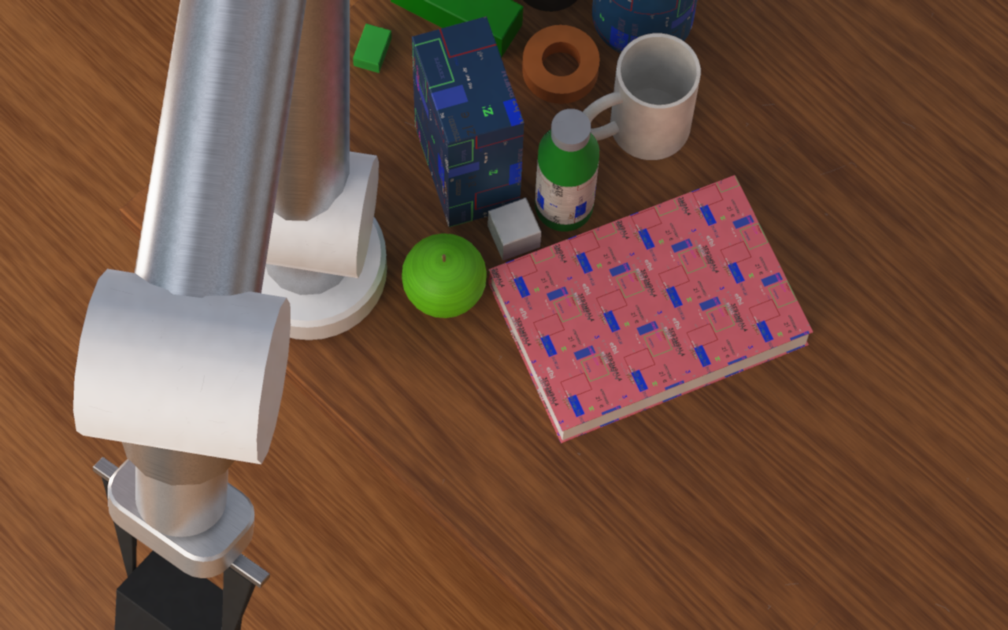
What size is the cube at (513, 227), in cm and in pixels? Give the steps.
Actual size: about 4.1 cm
Opposite edges: (505, 204), (523, 252)
Apparent size = sqrt((523 - 505)^2 + (252 - 204)^2) = 51 px
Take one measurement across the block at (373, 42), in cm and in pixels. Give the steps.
Actual size: about 3.7 cm
Opposite edges: (364, 68), (379, 28)
Apparent size = sqrt((379 - 364)^2 + (68 - 28)^2) = 43 px
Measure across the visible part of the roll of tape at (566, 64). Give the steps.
Actual size: about 6.2 cm
Opposite edges: (523, 64), (598, 64)
Apparent size = 598 - 523 = 75 px
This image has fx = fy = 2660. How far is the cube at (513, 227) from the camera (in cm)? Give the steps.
Depth = focal length * actual size / apparent size = 2660 * 4.1 / 51 = 213.8 cm
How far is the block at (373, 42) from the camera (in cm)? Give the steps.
Depth = focal length * actual size / apparent size = 2660 * 3.7 / 43 = 228.9 cm
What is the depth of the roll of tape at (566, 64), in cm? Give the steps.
Depth = focal length * actual size / apparent size = 2660 * 6.2 / 75 = 219.9 cm
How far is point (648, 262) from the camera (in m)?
2.113
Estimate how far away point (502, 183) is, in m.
2.104
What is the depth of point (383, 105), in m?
2.193
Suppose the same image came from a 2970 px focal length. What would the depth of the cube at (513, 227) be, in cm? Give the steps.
Depth = focal length * actual size / apparent size = 2970 * 4.1 / 51 = 238.8 cm
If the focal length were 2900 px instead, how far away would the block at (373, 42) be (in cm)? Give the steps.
Depth = focal length * actual size / apparent size = 2900 * 3.7 / 43 = 249.5 cm
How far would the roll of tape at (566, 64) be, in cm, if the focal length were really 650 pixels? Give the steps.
Depth = focal length * actual size / apparent size = 650 * 6.2 / 75 = 53.7 cm
